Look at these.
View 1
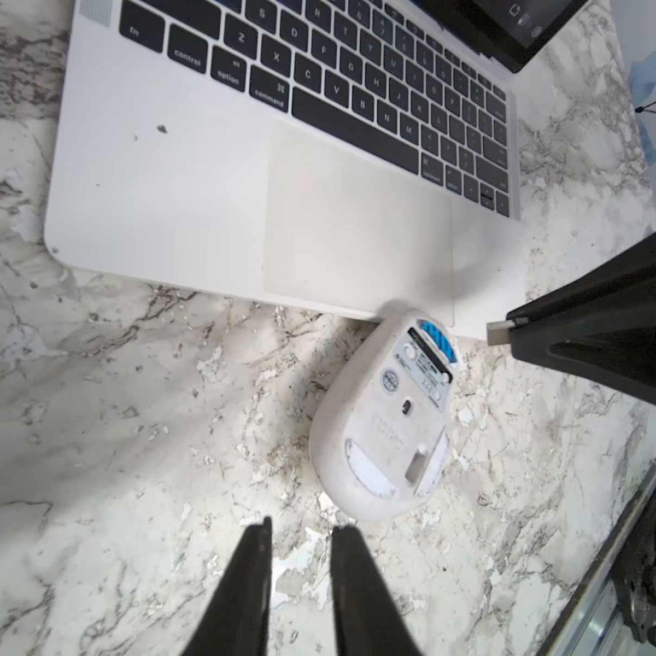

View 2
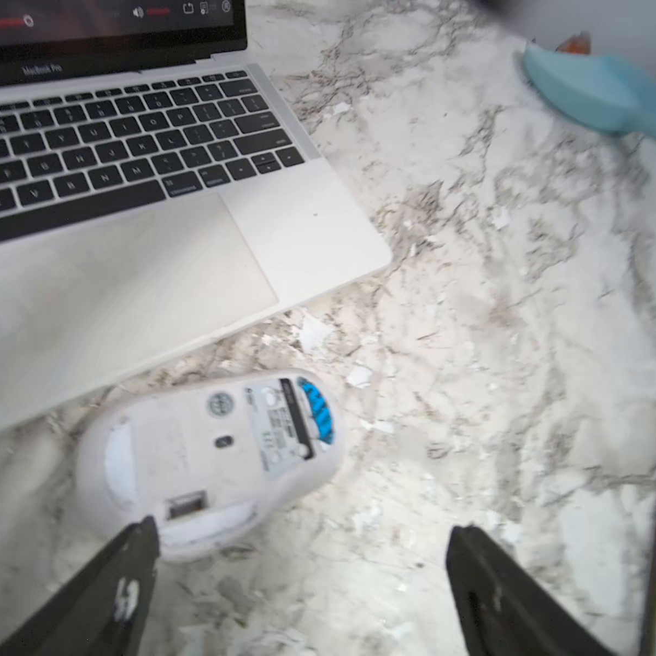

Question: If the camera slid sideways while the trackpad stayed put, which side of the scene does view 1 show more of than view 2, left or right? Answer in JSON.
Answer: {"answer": "left"}

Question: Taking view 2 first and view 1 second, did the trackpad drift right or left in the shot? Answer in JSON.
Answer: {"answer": "right"}

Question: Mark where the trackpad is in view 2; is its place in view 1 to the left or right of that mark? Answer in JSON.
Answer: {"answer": "right"}

